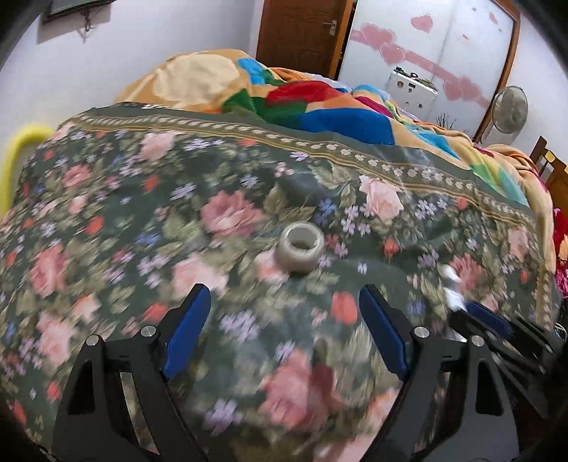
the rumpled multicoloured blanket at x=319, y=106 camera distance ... 302 millimetres
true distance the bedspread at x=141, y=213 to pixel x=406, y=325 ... 238 millimetres
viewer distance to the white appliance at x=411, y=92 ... 1051 millimetres
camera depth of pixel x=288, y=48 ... 1741 millimetres
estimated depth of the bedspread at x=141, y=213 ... 192 millimetres
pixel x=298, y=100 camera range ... 336 millimetres
